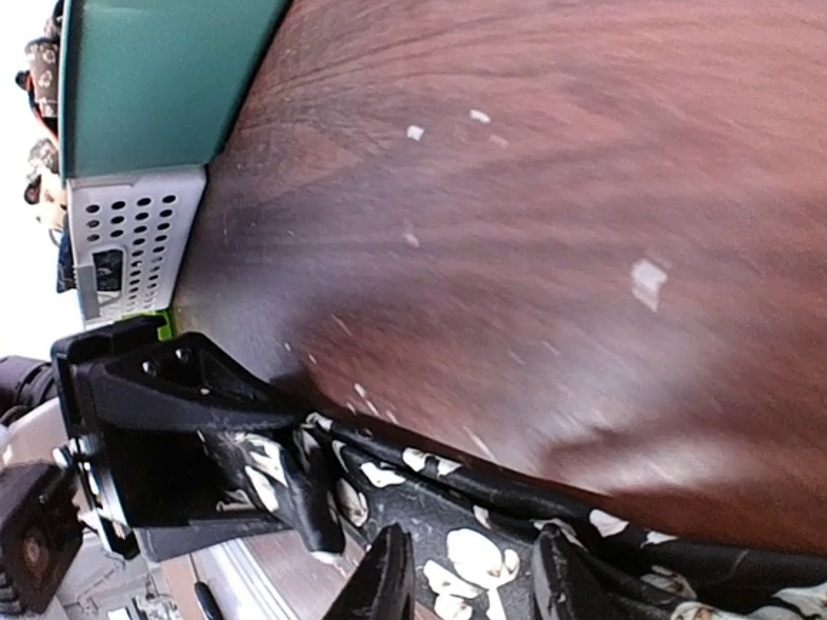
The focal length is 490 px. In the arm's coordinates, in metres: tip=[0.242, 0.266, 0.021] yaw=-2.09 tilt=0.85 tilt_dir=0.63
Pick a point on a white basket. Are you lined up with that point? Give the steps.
White basket: at (137, 215)
Where the gripper would land if lowered vertically: (498, 531)
Offset right in the picture ≈ -0.240 m
Offset up in the picture ≈ 0.086 m
Picture right, in the arm's axes = (cos(yaw), sin(yaw)) = (cos(-2.09), sin(-2.09)) = (-0.496, -0.868)
Picture up, in the arm's axes = (-sin(yaw), cos(yaw)) = (0.868, -0.496)
Move = offset right × picture right + offset up × picture up = -0.240 × (-0.496, -0.868) + 0.086 × (0.868, -0.496) = (0.194, 0.166) m
Target = tip + move = (0.242, 0.266) + (0.194, 0.166) = (0.436, 0.432) m
Length of the move = √(0.194² + 0.166²) = 0.255 m
Lined up (within 0.02 m)? 0.255 ≥ 0.02, so no
